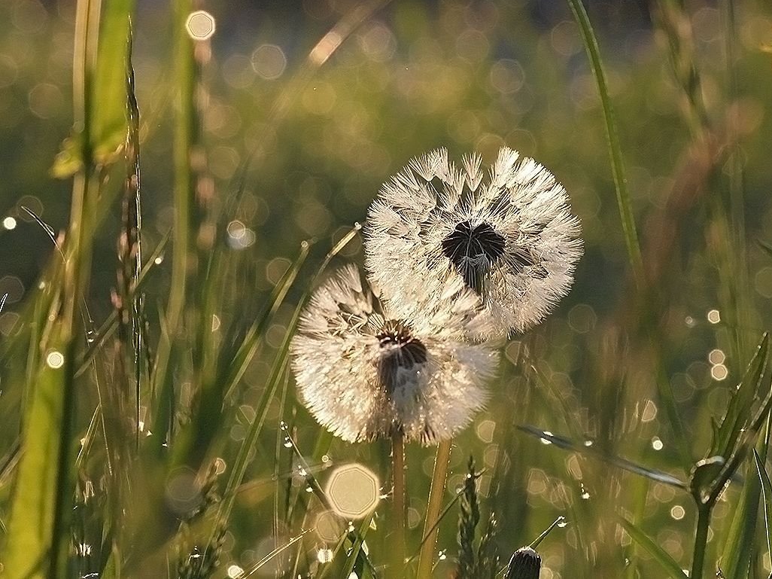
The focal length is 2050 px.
<question>which one is more distant the curved plant stem at (591, 56) or the green leaf at (107, 71)
Answer in a sentence.</question>
<answer>The farther one is the curved plant stem.</answer>
<question>Can you tell if the dandelion seed at (475, 236) is more than 200 mm away from the camera? (Y/N)</question>
<answer>Y.</answer>
<question>How far away does the smaller dandelion seed head at (389, 363) sit from the point where this was shot, in millimetres? Tell me briefly.</question>
<answer>Roughly 434 mm.</answer>
